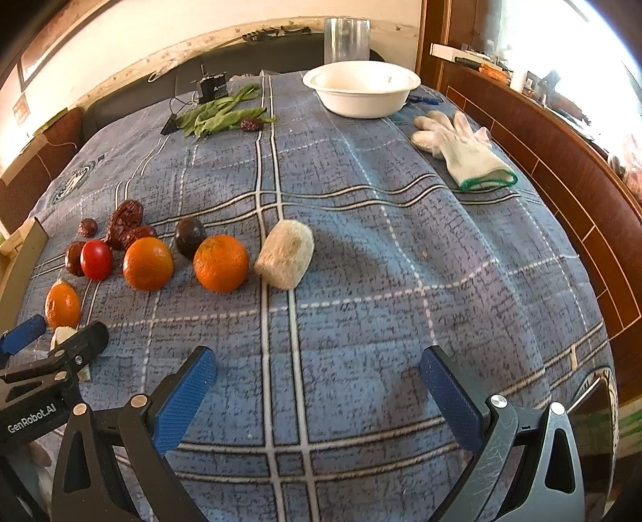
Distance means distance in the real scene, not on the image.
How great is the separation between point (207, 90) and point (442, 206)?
435 mm

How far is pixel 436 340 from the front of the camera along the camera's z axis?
0.367 feet

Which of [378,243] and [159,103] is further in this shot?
[159,103]

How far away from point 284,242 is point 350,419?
8.7cm

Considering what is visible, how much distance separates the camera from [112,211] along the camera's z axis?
0.583 ft

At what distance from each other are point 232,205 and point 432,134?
0.198m

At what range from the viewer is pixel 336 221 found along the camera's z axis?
0.151 metres

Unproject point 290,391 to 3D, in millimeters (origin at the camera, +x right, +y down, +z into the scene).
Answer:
(-12, 51, 101)

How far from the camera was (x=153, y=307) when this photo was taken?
0.125 meters

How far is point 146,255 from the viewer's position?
0.378 ft

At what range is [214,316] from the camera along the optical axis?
0.403 feet

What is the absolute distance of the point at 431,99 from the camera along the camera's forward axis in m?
0.293

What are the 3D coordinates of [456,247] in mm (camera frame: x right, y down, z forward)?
(86, -19, 134)

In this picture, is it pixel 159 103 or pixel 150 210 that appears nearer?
pixel 150 210

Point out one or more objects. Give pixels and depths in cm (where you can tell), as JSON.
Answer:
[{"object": "tomato", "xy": [96, 260]}, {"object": "white glove", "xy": [461, 148], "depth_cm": 18.3}, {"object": "white bowl", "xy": [361, 94], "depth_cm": 20.3}, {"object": "clear jar", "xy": [346, 38]}, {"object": "sugarcane chunk", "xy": [285, 255], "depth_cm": 11.7}, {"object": "lone date", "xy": [251, 125], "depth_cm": 23.6}]

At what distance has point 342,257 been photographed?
0.453 ft

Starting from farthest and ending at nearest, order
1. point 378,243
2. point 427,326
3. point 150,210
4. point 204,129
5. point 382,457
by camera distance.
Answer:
point 204,129 → point 150,210 → point 378,243 → point 427,326 → point 382,457

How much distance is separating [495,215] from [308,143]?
178 mm
